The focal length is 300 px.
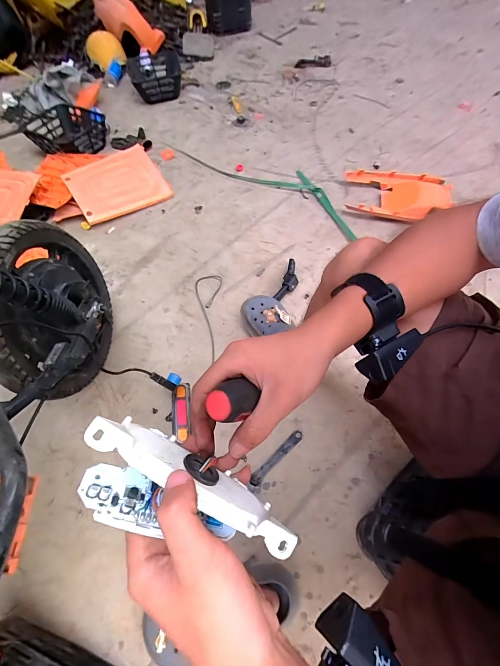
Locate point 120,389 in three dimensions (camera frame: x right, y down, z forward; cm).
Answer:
(-33.9, 14.8, 78.1)

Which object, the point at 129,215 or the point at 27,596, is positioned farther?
the point at 129,215

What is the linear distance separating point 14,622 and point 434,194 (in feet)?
5.173

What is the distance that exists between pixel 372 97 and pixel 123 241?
5.310ft

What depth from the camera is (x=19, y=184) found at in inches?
42.33

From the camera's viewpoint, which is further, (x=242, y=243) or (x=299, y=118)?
(x=299, y=118)

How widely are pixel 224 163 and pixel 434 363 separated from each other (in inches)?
50.34

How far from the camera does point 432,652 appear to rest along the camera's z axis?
0.261m

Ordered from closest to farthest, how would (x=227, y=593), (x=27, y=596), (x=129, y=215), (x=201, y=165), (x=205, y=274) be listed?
(x=227, y=593)
(x=27, y=596)
(x=205, y=274)
(x=129, y=215)
(x=201, y=165)

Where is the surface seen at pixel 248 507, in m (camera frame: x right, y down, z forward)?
(-0.001, 0.125, 0.214)

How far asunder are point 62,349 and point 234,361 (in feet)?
1.527

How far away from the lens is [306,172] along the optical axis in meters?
1.243

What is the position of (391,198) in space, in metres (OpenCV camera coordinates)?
(0.524, -0.499, 1.103)

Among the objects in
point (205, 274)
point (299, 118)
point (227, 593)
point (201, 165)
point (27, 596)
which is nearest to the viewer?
point (227, 593)

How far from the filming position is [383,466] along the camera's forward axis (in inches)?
26.25

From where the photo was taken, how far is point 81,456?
0.716m

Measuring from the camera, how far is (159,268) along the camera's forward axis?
98.9cm

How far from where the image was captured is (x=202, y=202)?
115.9cm

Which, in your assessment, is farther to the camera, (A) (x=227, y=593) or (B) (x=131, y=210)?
(B) (x=131, y=210)

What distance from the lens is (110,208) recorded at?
1.110 m

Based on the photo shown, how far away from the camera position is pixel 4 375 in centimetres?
53.1

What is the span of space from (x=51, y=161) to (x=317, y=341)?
1.489 m

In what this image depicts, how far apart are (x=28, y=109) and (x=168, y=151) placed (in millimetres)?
921
